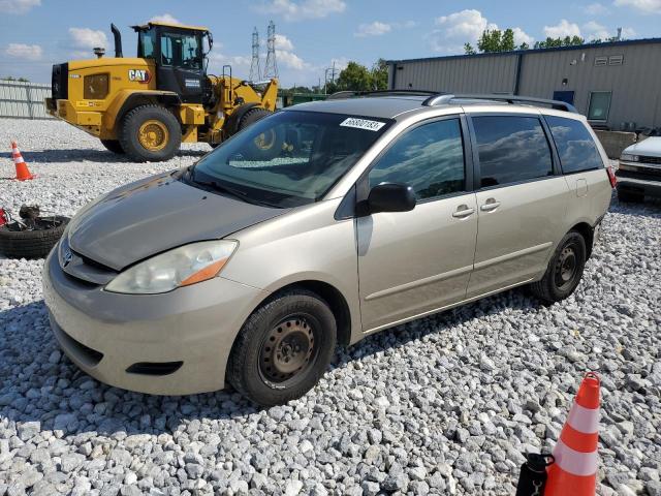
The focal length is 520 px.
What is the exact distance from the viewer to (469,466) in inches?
105

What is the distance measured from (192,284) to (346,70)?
6445 centimetres

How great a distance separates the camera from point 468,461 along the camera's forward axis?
106 inches

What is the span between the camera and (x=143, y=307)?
2508 millimetres

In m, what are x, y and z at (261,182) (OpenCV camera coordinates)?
(-0.44, -0.42, 3.33)

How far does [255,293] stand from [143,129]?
34.1 ft

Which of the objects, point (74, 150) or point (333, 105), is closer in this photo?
point (333, 105)

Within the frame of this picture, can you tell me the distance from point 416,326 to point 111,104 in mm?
10118

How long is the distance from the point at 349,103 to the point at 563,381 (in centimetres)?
250

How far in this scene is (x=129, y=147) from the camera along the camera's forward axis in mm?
11609

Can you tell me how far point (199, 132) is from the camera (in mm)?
13531

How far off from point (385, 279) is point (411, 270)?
8.9 inches

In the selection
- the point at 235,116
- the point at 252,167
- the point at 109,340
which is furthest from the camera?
the point at 235,116

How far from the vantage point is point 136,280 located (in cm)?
258

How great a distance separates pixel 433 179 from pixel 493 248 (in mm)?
784

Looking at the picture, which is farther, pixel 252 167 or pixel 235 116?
pixel 235 116

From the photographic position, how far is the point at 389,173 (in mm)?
3279

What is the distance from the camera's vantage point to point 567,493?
2160 mm

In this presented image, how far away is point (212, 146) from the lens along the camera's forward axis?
1453cm

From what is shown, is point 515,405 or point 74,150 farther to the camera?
point 74,150

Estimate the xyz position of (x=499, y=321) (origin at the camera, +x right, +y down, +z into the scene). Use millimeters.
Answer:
(1425, 623, 4352)

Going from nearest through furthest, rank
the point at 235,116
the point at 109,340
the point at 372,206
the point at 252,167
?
the point at 109,340, the point at 372,206, the point at 252,167, the point at 235,116

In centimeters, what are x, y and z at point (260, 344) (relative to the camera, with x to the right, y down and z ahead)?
(-38, 53, 281)
